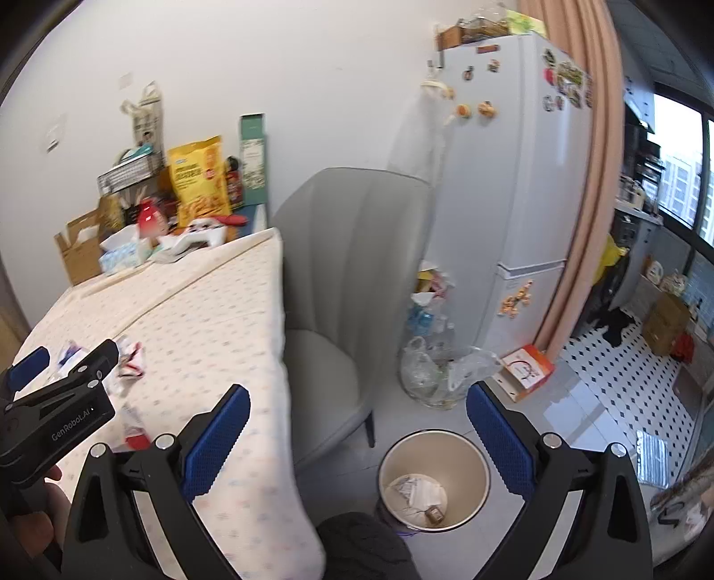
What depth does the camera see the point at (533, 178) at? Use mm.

About 653mm.

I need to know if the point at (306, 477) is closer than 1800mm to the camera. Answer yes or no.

Yes.

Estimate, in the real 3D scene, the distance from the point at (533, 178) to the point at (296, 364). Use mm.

roughly 896mm

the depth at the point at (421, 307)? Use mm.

Looks like 1075mm.

